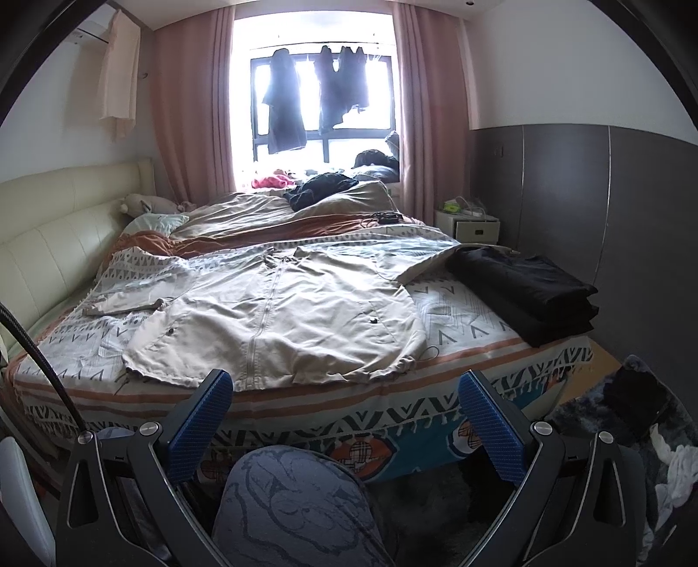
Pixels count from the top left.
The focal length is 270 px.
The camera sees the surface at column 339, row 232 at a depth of 1.308 m.
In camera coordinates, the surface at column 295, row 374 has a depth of 0.412 m.
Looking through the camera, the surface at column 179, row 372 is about 0.425 m away.
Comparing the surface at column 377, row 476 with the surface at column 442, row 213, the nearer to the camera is the surface at column 377, row 476.
